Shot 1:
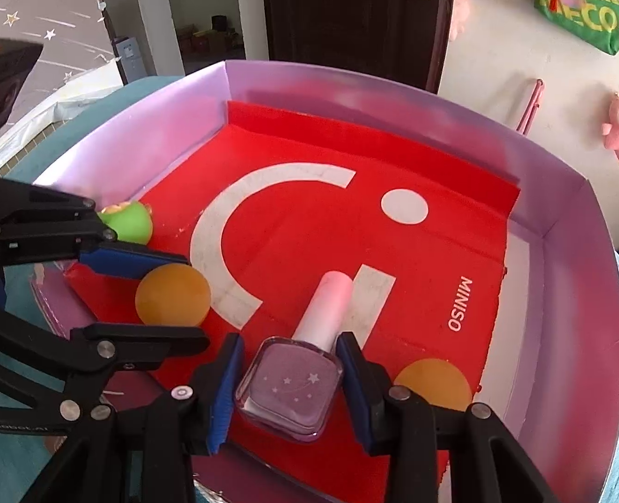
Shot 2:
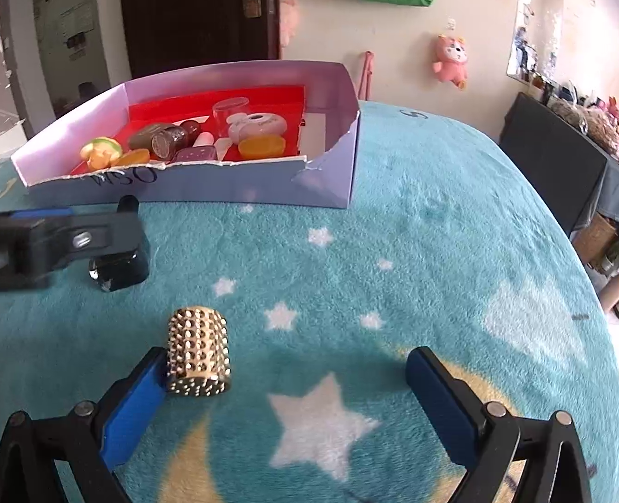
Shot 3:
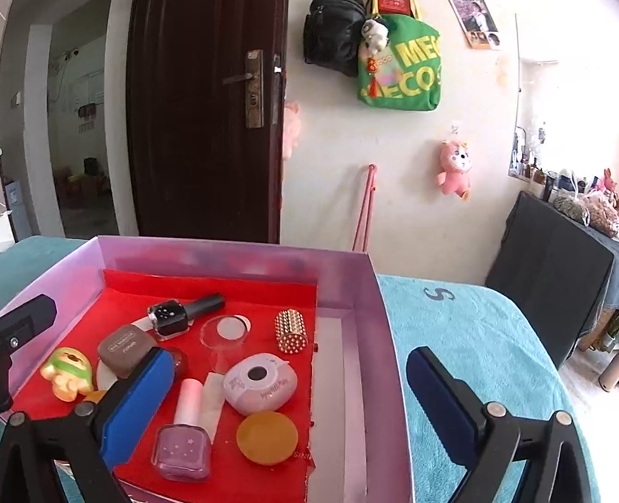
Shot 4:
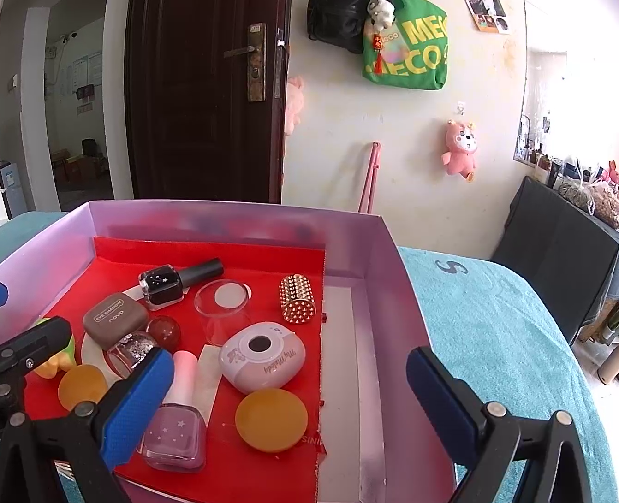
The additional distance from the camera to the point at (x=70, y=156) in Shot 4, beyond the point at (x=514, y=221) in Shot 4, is 1998 mm.
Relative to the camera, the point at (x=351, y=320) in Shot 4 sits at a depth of 222 mm.
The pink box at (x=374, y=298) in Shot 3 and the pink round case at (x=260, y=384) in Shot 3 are 108 mm apart.
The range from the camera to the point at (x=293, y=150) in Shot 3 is 1138 mm.
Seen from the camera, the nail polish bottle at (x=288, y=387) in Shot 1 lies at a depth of 93 mm.
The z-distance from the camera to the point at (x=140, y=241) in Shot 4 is 248 mm.
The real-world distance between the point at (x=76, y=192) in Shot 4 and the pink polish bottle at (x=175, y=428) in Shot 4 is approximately 3988 mm.
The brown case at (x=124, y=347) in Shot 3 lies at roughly 190 mm from the camera.
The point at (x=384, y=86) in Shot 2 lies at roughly 1083 mm from the camera.
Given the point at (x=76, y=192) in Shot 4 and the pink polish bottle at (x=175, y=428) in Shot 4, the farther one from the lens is the point at (x=76, y=192) in Shot 4.
